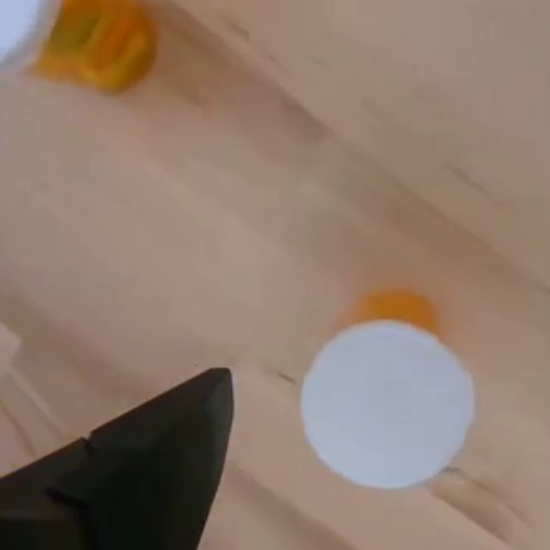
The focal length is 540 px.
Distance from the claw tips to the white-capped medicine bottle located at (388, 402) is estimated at 3 cm.
